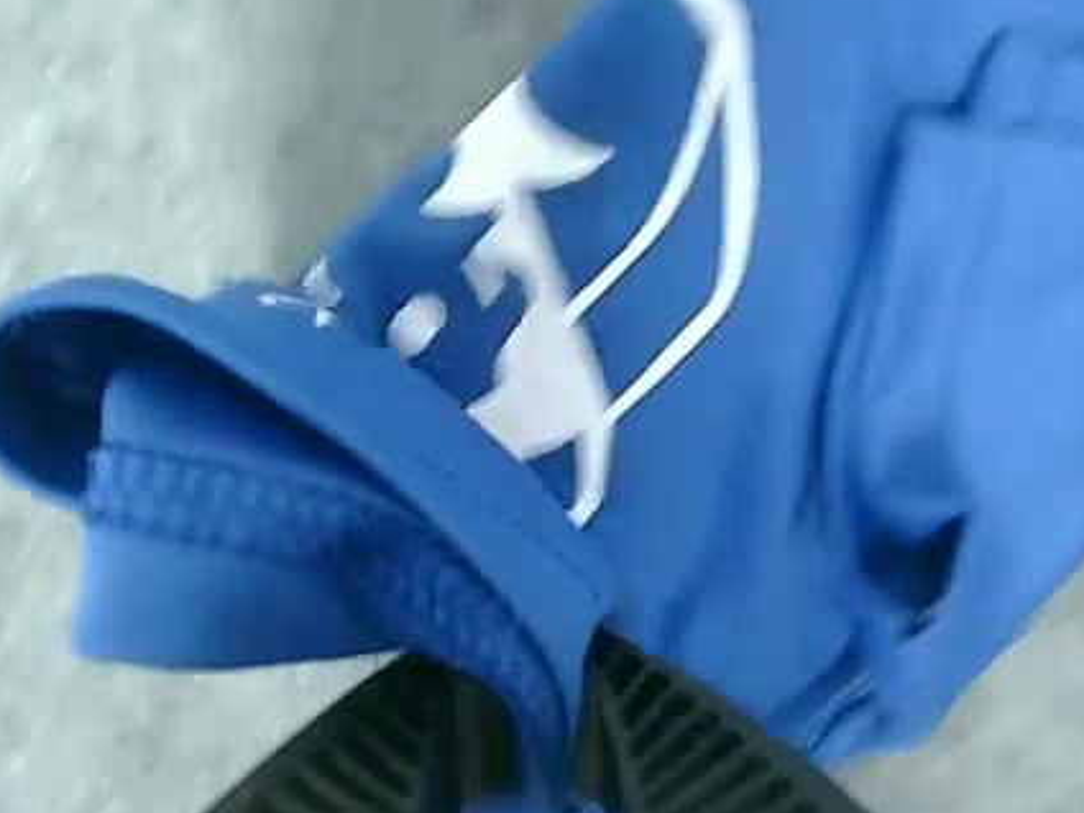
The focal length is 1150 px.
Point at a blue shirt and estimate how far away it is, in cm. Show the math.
Position in the image: (1016, 274)
Opposite edges: (565, 38), (952, 703)
Apparent span = √((952 − 565)² + (703 − 38)²) = 769 px
Actual span ≈ 14.8 cm
Distance from the camera = focal length × actual span / apparent span = 1150 × 14.8 / 769 = 22.1 cm
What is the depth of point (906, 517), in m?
0.219
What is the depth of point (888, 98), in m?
0.215
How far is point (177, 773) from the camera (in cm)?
24.8
